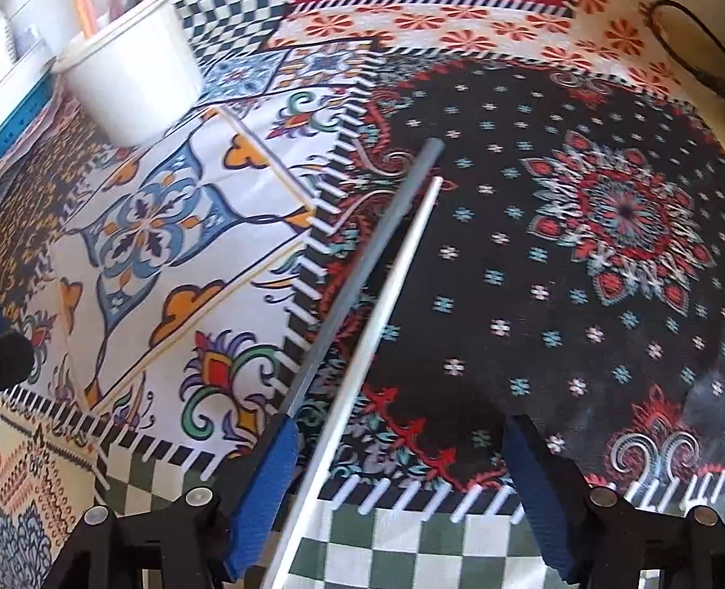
I'm checking: the spot at x=480, y=105 further than 100 mm from the camera?
Options: Yes | No
Answer: Yes
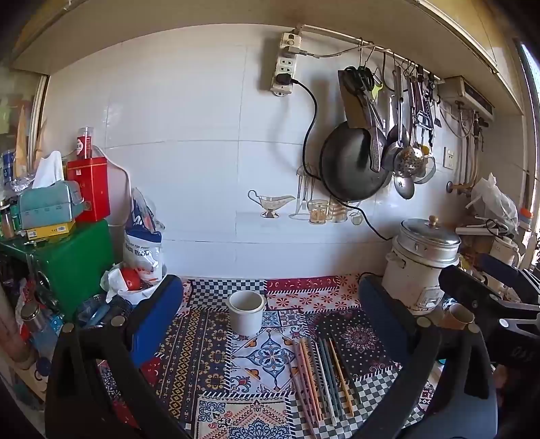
I'm checking: the spot at x=279, y=204 further than 280 mm from the camera?
Options: Yes | No
Answer: Yes
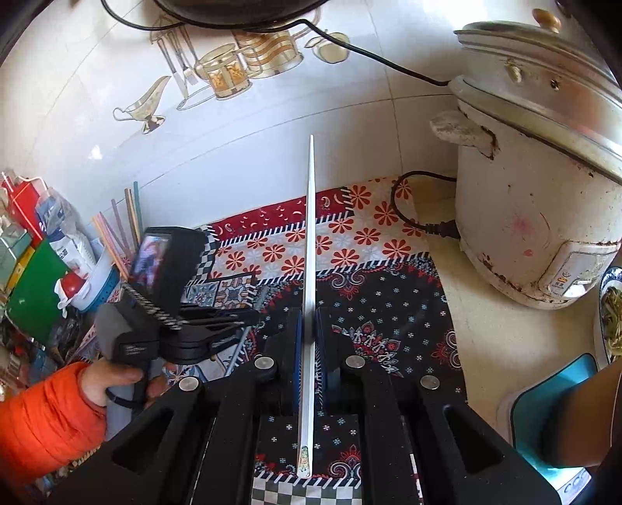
I'm checking: the spot at x=233, y=187 further than 200 mm from the camera?
Options: Yes | No
Answer: Yes
